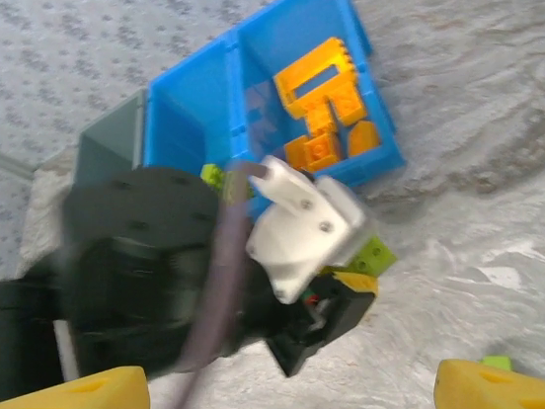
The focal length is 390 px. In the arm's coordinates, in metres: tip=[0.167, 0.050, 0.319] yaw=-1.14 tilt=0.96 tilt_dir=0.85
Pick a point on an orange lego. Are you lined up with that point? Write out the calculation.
Orange lego: pixel (323, 147)
Spot straight below the gripper: (465, 389)
Gap right in the image ≈ -0.100 m
Gap up in the image ≈ 0.264 m
Image right, in the arm's axes = (cos(yaw), sin(yaw)) = (cos(-1.14), sin(-1.14)) = (0.418, -0.909)
Image up, in the arm's axes = (-sin(yaw), cos(yaw)) = (0.909, 0.418)
Move = gap right × image right + gap up × image up = -0.100 × (0.418, -0.909) + 0.264 × (0.909, 0.418) = (0.198, 0.201) m
New position = tip + move = (0.167, 0.050) + (0.198, 0.201) = (0.365, 0.251) m
Distance to move = √(0.198² + 0.201²) = 0.282 m
Lined up (within 0.02 m)? 0.282 ≥ 0.02, so no
